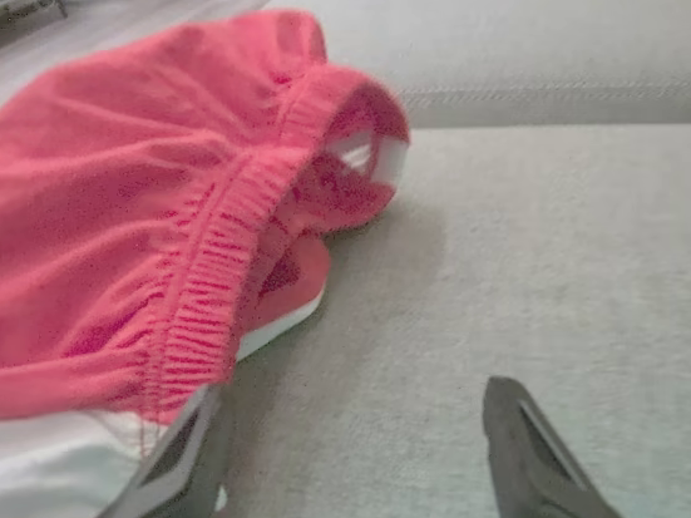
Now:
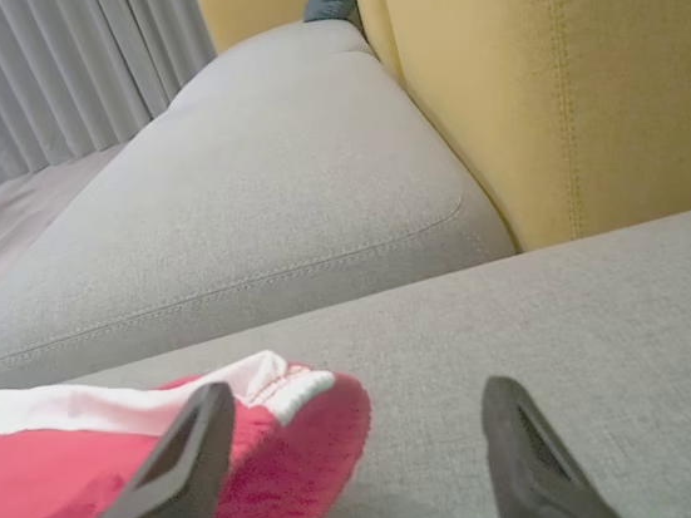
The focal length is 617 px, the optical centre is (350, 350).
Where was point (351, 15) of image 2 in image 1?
out of view
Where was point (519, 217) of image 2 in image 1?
out of view
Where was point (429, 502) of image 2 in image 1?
out of view
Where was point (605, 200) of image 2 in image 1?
out of view
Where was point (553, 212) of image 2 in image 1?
out of view
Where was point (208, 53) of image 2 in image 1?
out of view
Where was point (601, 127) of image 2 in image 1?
out of view
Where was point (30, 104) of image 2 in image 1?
out of view
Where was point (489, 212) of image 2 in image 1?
out of view
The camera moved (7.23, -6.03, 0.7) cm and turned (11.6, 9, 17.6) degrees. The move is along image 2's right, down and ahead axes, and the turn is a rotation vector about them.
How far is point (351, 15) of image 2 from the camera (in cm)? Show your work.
In image 1: out of view, so can't triangulate
Depth ≈ 207.1 cm
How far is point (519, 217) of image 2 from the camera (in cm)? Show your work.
In image 1: out of view, so can't triangulate
Depth ≈ 53.3 cm
